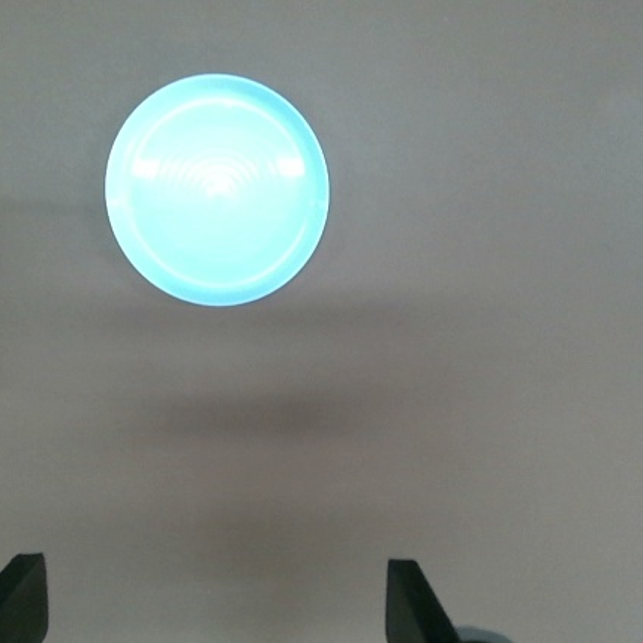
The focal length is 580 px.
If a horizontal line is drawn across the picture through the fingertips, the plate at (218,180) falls above it.
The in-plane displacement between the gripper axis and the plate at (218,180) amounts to 2.1 cm left and 17.4 cm up.
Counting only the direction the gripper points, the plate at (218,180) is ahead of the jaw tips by 34.8 cm.
